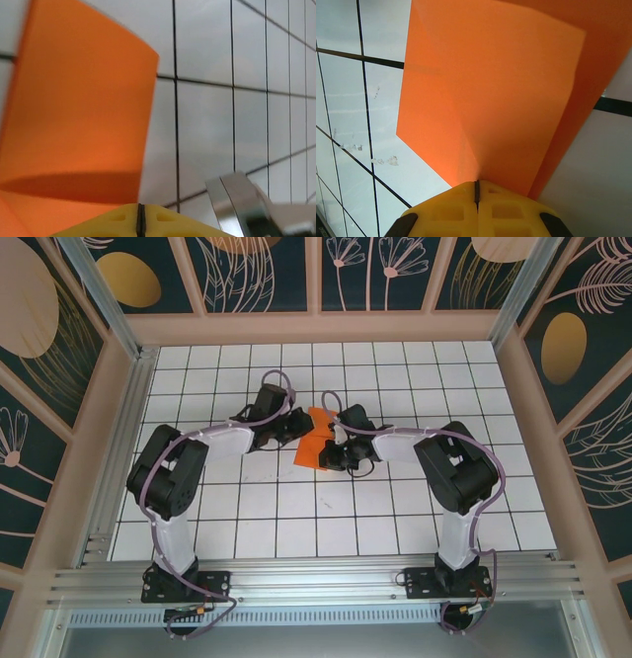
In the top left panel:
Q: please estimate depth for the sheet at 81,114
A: Around 5.8 inches.
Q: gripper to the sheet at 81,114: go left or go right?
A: Left.
